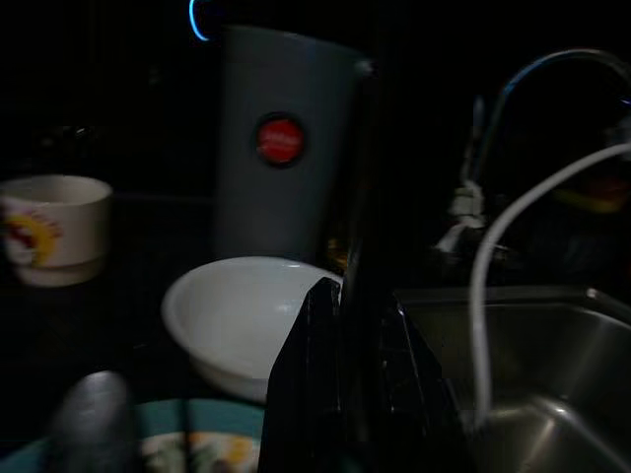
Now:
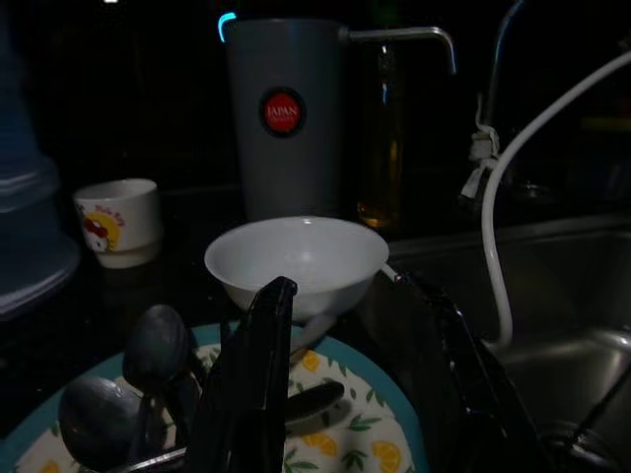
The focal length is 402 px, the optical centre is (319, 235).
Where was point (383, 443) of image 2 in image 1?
out of view
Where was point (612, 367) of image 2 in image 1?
[544, 433]
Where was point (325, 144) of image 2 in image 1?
[319, 181]
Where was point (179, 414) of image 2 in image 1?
out of view
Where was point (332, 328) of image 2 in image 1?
hidden
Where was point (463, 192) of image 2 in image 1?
[438, 246]
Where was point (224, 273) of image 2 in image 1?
[186, 323]
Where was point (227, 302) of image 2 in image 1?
[182, 353]
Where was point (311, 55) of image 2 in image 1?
[325, 84]
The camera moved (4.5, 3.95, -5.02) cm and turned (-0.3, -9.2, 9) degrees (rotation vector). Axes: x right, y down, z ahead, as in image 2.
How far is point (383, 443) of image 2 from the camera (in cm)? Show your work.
Same point in image 1: out of view, so can't triangulate
Depth by eye ≈ 20.8 cm
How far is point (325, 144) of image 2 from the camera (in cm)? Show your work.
Same point in image 1: (319, 181)
Lens distortion: small
Corrected for the turn = (319, 181) rotated by (0.3, 9.2, -9) degrees = (375, 174)
Disparity in x = 375 - 325 = 50 px
Pixels from centre = 375 - 319 = 56 px
Depth = (focal length · move right - pixels from centre · move ahead) / disparity = (402 · 4.5 - 56 · (-5.02)) / 50 = (1809 - (-281.12)) / 50 = 2090.12 / 50 = 41.8 cm
